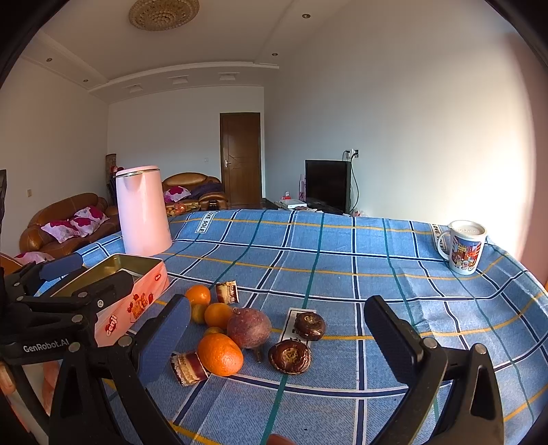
The point at (339,192) has a depth from the camera of 170.6 centimetres.
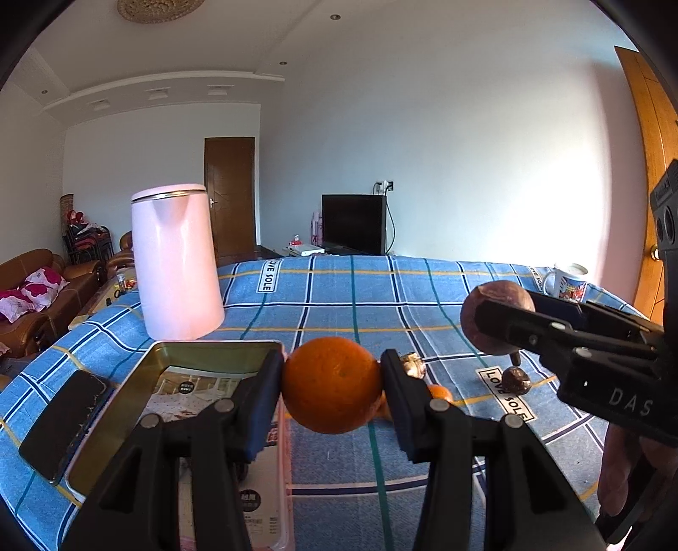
The point at (220,184) has a depth from the camera of 375.0 centimetres.
